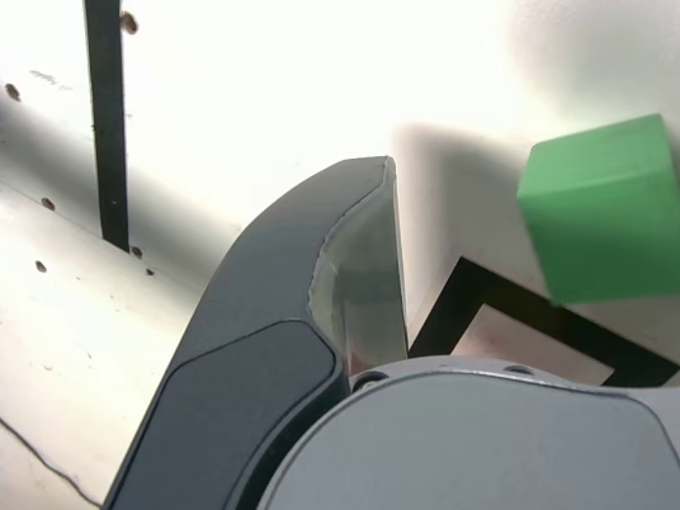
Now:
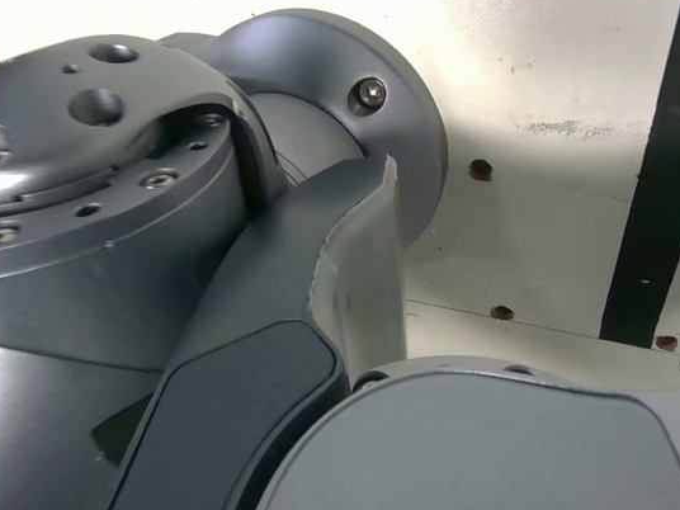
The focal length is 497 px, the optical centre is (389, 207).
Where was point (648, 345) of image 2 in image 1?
[128, 251]
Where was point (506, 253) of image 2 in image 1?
[39, 158]
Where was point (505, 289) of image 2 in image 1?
[45, 186]
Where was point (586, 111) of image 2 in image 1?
[57, 72]
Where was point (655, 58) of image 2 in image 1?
[81, 51]
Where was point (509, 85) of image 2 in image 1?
[14, 38]
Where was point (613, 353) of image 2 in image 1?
[112, 252]
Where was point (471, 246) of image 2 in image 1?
[19, 147]
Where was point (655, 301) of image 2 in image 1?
[122, 218]
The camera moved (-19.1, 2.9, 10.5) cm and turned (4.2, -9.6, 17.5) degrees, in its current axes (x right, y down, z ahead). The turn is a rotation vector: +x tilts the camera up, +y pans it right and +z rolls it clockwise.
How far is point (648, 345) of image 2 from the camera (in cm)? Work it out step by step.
Same point in image 1: (128, 251)
Lens distortion: small
Without the rotation = (128, 251) rotated by (-4.2, 9.6, -17.5) degrees = (251, 344)
Shift in x = 251 - 648 = -397 px
Pixels from centre = 251 - 389 = -138 px
Depth = (focal length × move right - pixels from centre × move ahead) / shift = (497 × (-19.1) - (-138) × 10.5) / (-397) = (-9492.7 - (-1449)) / (-397) = -8043.7 / (-397) = 20.3 cm
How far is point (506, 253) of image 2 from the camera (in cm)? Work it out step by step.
Same point in image 1: (39, 158)
Lens distortion: small
Without the rotation = (39, 158) rotated by (-4.2, 9.6, -17.5) degrees = (156, 283)
Shift in x = 156 - 506 = -350 px
Pixels from centre = 156 - 389 = -233 px
Depth = (focal length × move right - pixels from centre × move ahead) / shift = (497 × (-19.1) - (-233) × 10.5) / (-350) = (-9492.7 - (-2446.5)) / (-350) = -7046.2 / (-350) = 20.1 cm
